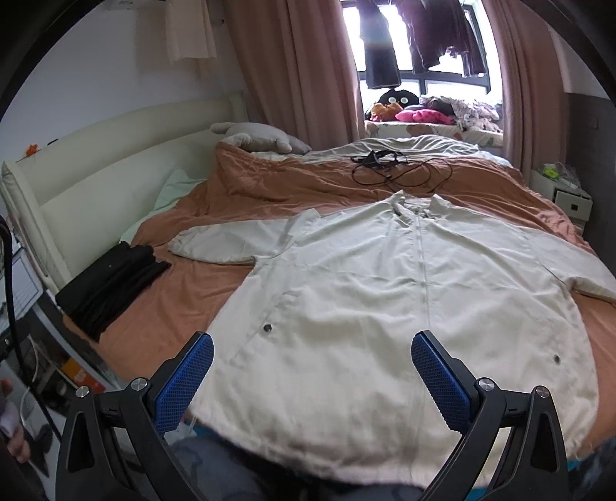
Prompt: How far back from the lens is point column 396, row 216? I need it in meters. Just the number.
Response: 0.603

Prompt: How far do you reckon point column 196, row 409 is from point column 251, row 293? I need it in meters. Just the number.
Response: 0.244

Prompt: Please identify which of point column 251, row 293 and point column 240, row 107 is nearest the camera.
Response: point column 251, row 293

